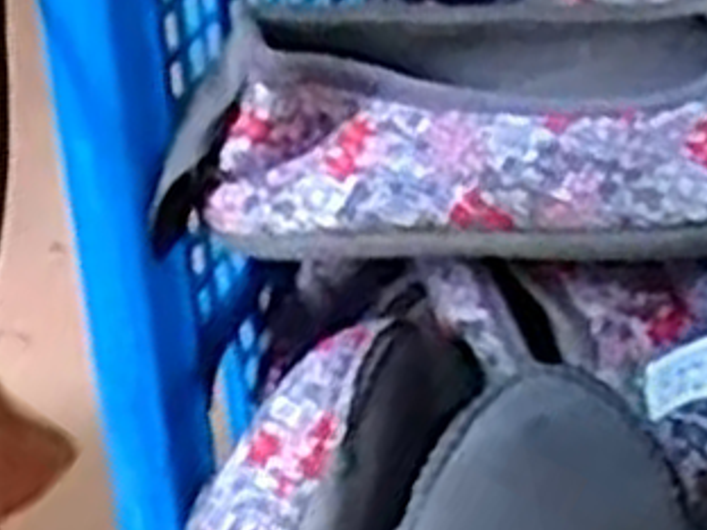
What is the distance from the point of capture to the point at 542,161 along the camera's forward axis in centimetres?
48.9

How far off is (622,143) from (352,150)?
0.09m

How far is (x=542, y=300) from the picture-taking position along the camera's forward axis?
0.55m

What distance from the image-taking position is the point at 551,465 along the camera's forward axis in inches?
19.60

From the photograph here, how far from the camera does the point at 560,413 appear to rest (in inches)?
19.61

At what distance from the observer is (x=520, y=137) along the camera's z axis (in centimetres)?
49.6

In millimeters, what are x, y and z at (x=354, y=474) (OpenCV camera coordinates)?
(0, 64, 516)

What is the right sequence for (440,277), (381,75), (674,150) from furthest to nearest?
1. (440,277)
2. (381,75)
3. (674,150)

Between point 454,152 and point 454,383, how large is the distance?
0.11 m

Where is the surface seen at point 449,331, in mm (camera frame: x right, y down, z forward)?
(33, 23, 583)

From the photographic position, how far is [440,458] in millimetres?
512

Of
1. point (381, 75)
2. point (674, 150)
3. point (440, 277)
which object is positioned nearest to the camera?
point (674, 150)

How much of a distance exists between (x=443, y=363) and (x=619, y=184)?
0.435ft

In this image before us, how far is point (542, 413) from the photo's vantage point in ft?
1.64

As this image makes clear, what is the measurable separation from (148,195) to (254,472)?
3.67 inches

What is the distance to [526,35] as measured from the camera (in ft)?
1.71

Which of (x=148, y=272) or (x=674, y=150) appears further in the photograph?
(x=148, y=272)

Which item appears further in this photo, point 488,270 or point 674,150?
point 488,270

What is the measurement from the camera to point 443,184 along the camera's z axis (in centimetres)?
50.1

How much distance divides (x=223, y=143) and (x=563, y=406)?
13.5cm

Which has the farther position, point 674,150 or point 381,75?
point 381,75

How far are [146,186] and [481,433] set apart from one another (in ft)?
0.43

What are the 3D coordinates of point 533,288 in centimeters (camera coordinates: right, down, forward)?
(5.9, 0.8, 55.1)
